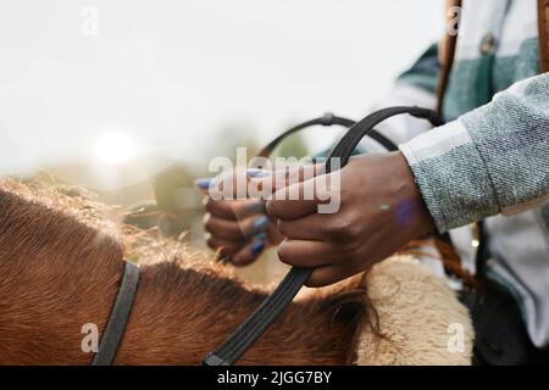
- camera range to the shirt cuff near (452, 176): 649 millimeters.
